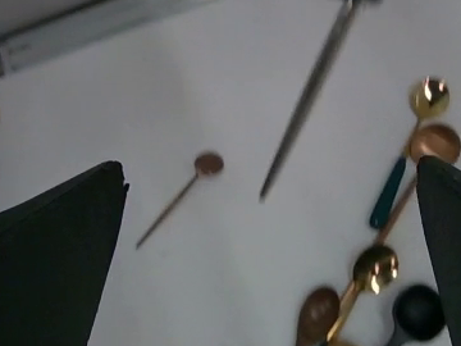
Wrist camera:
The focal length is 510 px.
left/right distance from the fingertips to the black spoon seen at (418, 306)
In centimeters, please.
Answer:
11.8 centimeters right.
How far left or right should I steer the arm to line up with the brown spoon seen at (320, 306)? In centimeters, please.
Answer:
3.4 centimeters right.
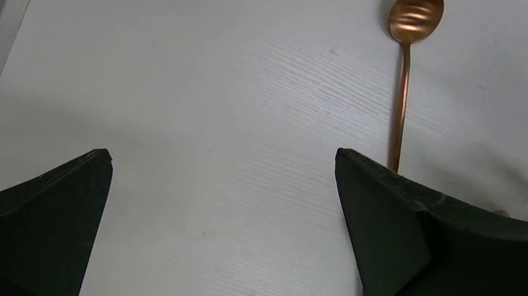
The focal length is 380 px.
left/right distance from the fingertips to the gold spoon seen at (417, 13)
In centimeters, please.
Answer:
15.8 centimeters right.
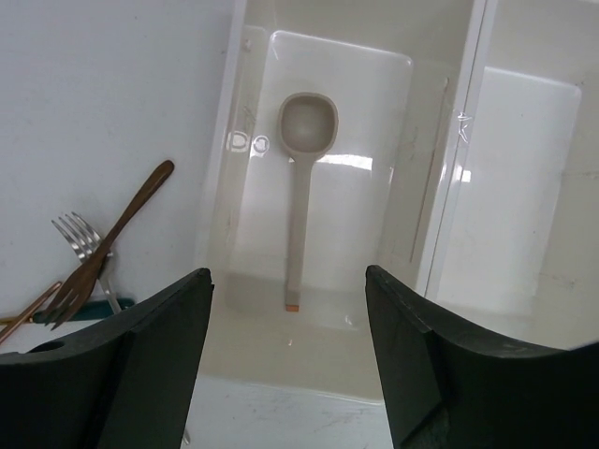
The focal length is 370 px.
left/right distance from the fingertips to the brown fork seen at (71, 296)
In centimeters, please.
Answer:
18.8 centimeters left.
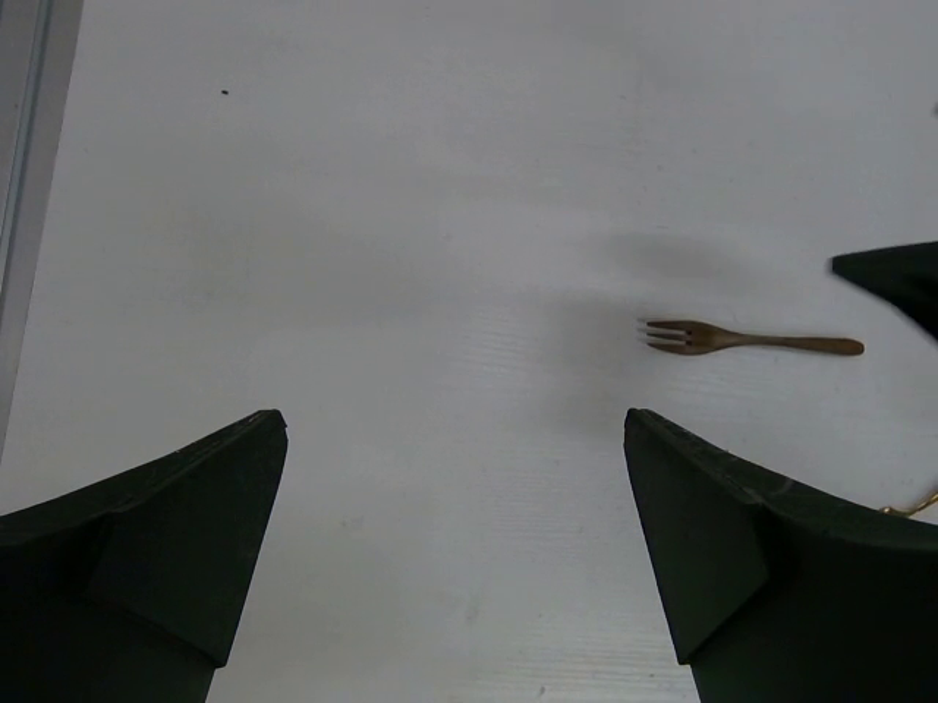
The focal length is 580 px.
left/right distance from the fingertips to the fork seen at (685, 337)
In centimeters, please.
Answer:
15.2 centimeters right.
